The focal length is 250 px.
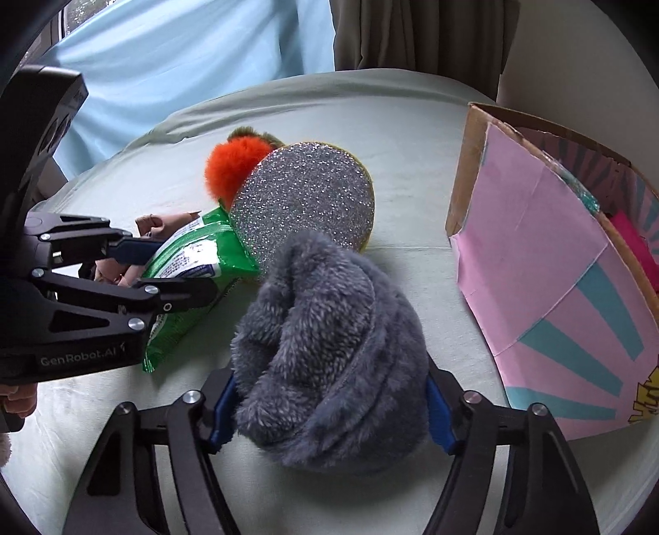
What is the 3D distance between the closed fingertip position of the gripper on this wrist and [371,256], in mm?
57

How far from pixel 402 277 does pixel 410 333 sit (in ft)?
0.195

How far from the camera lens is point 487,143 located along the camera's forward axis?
0.080m

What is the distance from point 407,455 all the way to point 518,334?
2.59 inches

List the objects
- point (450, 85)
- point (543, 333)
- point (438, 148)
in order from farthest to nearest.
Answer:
point (450, 85), point (438, 148), point (543, 333)

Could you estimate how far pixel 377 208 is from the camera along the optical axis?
0.168 m

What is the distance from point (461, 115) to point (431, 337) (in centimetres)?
35.5

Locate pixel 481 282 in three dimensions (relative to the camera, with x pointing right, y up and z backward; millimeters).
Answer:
(72, -1, -106)

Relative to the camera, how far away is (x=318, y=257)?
0.080 meters

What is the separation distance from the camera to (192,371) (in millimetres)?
111

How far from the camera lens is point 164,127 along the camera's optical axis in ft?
1.154

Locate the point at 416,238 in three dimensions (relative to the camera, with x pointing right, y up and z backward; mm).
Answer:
(53, 26, -150)

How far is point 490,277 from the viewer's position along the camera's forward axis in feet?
0.322

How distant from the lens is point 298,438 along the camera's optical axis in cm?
6.7

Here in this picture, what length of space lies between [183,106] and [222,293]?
0.785m

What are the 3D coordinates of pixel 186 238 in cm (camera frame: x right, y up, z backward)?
(-8.1, 2.4, -12.5)

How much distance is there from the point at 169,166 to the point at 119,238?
0.673 ft

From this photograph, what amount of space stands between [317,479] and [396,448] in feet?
0.118

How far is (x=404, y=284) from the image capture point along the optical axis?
0.132 metres

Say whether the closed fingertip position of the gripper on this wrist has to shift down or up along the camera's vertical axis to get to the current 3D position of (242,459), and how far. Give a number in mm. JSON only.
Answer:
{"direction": "down", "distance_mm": 42}

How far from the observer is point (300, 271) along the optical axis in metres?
0.079

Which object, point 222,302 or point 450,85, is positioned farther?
point 450,85

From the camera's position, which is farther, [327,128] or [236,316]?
[327,128]

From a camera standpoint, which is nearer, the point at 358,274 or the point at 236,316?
the point at 358,274

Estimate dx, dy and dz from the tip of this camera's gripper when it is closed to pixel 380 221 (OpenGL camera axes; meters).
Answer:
(0.031, 0.075, -0.031)

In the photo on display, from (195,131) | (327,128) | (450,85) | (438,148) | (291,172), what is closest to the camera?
(291,172)

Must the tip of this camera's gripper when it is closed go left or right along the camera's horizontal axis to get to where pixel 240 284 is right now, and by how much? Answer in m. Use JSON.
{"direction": "left", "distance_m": 0.054}
